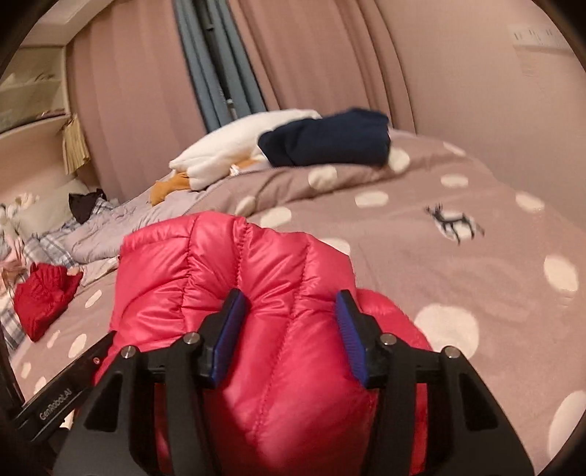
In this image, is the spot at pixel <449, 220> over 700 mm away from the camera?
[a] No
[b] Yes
a
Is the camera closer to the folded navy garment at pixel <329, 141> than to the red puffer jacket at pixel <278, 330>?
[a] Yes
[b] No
b
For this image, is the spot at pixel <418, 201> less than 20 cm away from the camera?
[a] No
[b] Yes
a
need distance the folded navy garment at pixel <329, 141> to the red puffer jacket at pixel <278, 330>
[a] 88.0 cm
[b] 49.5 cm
b
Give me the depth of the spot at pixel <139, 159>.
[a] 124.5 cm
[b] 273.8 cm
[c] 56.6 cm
a
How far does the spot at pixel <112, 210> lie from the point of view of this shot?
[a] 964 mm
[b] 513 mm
a
